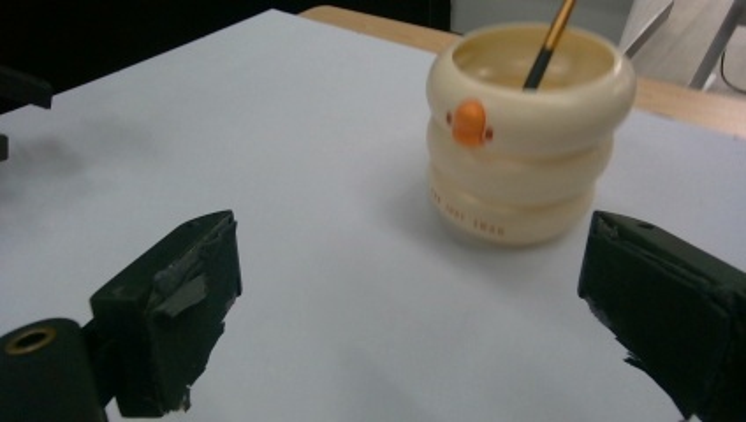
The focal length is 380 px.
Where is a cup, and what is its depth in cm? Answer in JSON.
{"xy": [521, 143], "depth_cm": 17.3}
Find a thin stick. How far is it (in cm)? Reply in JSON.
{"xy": [537, 74], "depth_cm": 21.2}
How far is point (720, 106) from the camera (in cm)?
33.9
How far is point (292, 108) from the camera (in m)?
0.38
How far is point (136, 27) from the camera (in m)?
0.86
